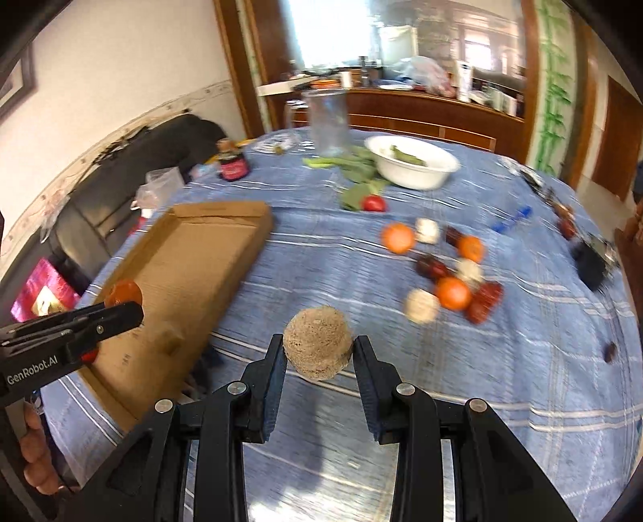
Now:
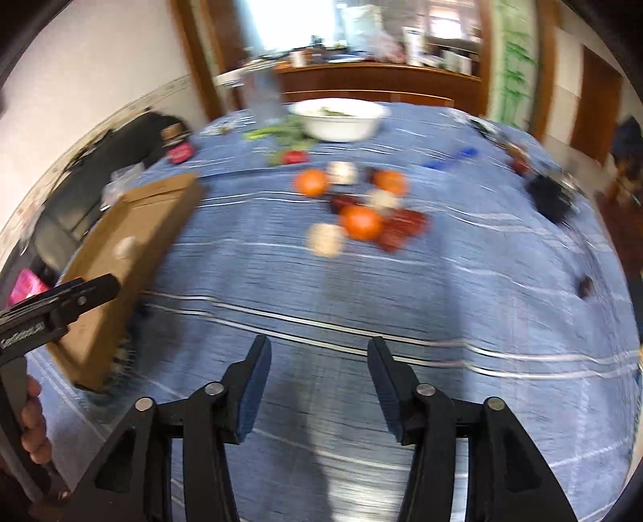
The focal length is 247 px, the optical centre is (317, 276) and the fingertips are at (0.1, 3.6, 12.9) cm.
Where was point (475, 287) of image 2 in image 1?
[535, 357]
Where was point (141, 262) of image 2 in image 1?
[216, 299]
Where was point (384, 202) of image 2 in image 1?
[470, 272]
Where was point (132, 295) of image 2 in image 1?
[201, 336]
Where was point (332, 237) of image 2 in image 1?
[428, 305]
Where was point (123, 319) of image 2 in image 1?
[186, 360]
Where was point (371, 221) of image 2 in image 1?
[463, 294]
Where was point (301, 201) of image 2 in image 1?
[386, 256]
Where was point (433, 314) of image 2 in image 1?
[505, 381]
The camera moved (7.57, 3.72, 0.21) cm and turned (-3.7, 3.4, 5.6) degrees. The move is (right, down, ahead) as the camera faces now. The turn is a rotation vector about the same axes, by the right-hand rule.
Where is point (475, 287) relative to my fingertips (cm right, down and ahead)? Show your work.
Match in image 1: (535, 357)
Lens distortion: too large to triangulate
Depth by eye: about 17.1 cm
Right of the camera: about 12.8 cm
Down from the camera: about 0.9 cm
Offset = (right, down, depth) - fingertips = (12.8, 0.9, 17.1) - (0.1, 3.6, 12.9) = (12.7, -2.7, 4.2) cm
Would closing now pinch that exact spot? no
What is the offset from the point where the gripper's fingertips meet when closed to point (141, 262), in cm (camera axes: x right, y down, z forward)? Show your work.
Match in image 1: (216, 299)
Lens distortion: too large to triangulate
Depth by eye: about 21.3 cm
Right of the camera: about -18.7 cm
Down from the camera: about -1.5 cm
Offset = (right, down, depth) - fingertips = (-18.7, -1.5, 21.3) - (0.1, 3.6, 12.9) = (-18.8, -5.1, 8.4) cm
Would closing now pinch that exact spot? no
